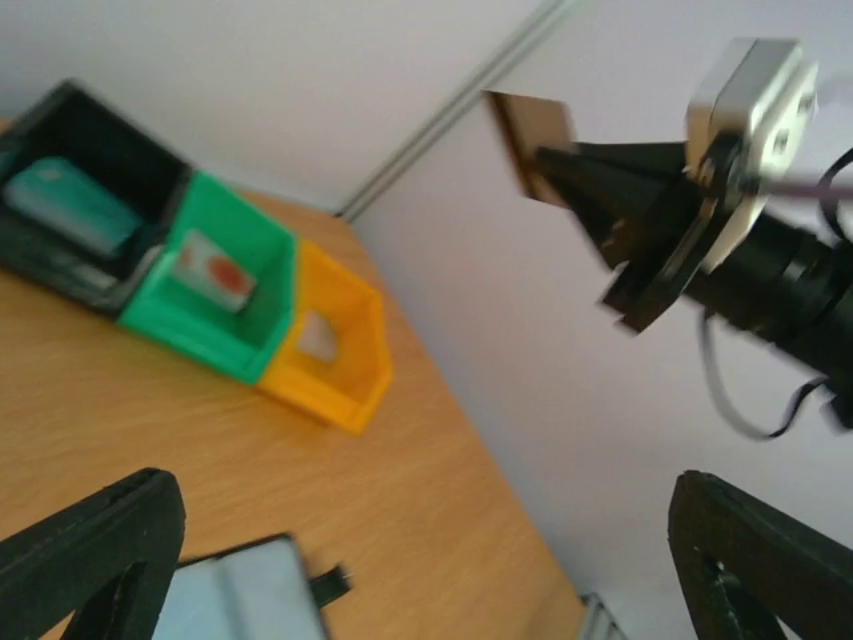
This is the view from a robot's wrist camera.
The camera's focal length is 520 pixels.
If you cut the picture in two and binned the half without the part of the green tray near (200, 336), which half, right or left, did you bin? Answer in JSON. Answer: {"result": "right"}
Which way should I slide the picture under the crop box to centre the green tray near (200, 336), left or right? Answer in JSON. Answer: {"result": "right"}
